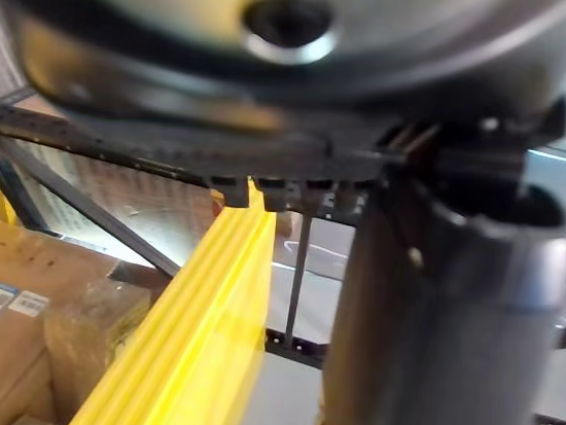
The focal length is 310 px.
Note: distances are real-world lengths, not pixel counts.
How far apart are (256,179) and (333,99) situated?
0.044 metres

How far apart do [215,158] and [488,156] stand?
0.169ft

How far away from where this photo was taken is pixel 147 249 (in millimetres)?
609

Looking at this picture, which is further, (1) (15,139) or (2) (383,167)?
(1) (15,139)

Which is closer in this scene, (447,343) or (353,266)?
(447,343)

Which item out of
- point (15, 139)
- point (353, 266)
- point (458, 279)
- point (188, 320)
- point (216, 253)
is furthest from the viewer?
point (15, 139)

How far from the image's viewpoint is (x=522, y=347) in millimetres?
46

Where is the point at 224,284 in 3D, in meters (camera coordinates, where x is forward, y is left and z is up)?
(0.280, 0.053, -0.068)

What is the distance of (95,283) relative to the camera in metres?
0.415

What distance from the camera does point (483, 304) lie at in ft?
0.145

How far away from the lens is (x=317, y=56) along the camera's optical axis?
0.152 feet

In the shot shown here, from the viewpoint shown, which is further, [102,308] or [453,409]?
[102,308]

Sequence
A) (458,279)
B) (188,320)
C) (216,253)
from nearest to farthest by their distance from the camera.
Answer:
(458,279) < (188,320) < (216,253)

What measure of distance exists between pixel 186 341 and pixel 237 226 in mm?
130

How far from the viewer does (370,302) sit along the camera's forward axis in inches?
2.33

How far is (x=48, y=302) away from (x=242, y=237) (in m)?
0.314

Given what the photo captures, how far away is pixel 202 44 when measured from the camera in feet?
0.150

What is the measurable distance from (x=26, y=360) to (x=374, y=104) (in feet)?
1.650

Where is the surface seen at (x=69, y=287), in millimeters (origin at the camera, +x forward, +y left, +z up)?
(447, 307, -110)

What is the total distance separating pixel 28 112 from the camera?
0.487 meters

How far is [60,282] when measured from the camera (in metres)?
0.452

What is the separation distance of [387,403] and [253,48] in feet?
0.216

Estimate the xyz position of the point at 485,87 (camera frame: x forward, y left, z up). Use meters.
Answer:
(0.047, -0.031, 0.019)
